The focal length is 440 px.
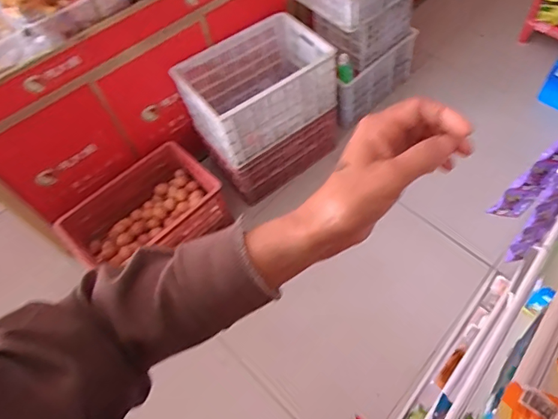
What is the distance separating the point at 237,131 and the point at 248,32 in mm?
395

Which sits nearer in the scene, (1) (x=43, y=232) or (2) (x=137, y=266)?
(2) (x=137, y=266)

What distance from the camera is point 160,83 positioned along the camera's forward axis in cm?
151.3

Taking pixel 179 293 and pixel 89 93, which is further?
pixel 89 93

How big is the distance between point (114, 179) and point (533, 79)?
2.019 m

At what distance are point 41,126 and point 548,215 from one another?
53.75 inches

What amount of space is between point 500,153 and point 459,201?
36.9 centimetres

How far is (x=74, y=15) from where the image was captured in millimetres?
1200

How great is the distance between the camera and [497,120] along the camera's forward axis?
2237 mm

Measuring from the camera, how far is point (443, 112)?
11.79 inches

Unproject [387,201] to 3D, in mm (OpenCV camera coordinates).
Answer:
(76, -6, 299)

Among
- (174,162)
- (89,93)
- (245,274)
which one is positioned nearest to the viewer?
(245,274)

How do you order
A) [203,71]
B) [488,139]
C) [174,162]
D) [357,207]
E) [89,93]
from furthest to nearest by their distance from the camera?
[488,139] → [174,162] → [203,71] → [89,93] → [357,207]

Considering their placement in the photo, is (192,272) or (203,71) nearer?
(192,272)

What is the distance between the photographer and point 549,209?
0.957 meters

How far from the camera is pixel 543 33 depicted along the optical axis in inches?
74.60

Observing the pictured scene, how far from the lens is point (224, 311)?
1.212ft

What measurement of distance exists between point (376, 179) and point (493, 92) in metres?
2.276

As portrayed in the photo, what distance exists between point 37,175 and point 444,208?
6.689 ft

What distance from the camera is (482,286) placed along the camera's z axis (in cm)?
140.9

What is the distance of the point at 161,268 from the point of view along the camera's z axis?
1.201ft

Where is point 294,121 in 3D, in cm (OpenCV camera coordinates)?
(6.0, -31.3, 153.2)

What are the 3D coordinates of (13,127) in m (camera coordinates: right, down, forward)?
(-0.710, -0.228, 1.264)
